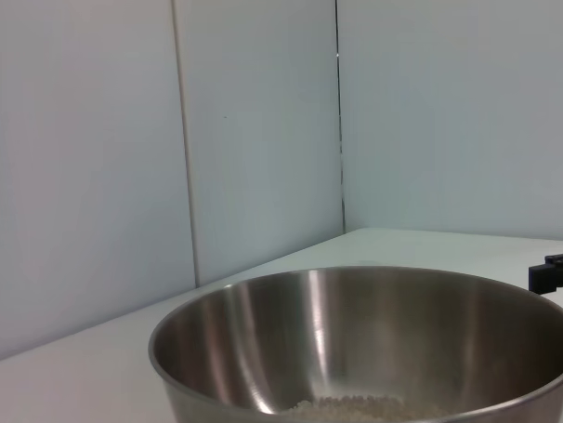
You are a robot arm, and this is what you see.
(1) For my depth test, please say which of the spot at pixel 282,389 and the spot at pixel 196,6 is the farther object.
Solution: The spot at pixel 196,6.
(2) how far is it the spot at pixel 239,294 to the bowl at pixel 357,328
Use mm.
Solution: 89 mm.
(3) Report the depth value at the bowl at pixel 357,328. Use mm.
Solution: 402 mm.
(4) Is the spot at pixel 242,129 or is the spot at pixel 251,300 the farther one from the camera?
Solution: The spot at pixel 242,129.
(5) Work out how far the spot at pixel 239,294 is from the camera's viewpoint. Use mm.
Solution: 381 mm.
